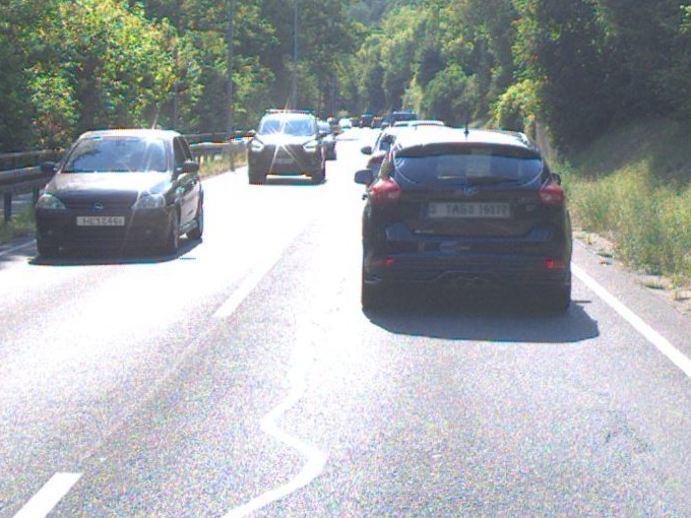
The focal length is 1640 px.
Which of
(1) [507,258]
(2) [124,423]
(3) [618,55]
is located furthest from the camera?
(3) [618,55]

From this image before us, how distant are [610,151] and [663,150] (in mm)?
5756

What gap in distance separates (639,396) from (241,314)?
4650mm

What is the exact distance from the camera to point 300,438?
8034mm

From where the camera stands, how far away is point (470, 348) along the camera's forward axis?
11148 millimetres

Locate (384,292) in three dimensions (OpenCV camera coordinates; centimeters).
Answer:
(32, 25, 1341)

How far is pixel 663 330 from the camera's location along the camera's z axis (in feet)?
40.7

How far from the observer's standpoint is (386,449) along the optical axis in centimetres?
781

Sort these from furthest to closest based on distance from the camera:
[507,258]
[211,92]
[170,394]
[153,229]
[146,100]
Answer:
[211,92]
[146,100]
[153,229]
[507,258]
[170,394]

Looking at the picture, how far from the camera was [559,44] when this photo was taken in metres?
45.8

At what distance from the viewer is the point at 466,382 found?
9879 mm

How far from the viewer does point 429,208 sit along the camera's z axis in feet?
42.9

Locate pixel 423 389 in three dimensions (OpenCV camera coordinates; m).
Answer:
(0.45, 0.72, 9.55)

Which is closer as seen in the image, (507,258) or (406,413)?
(406,413)

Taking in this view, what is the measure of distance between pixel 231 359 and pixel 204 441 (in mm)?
2824

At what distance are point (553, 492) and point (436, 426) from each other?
1560 millimetres

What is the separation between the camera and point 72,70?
155 feet

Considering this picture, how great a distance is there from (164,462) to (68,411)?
1.47m

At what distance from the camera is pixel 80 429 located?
8.43m

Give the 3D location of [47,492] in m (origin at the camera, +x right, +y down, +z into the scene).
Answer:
(-1.21, 0.90, 6.87)

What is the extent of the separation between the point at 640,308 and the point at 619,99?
3036cm

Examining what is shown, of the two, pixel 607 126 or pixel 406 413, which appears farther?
pixel 607 126

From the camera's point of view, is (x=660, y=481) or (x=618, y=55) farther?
(x=618, y=55)
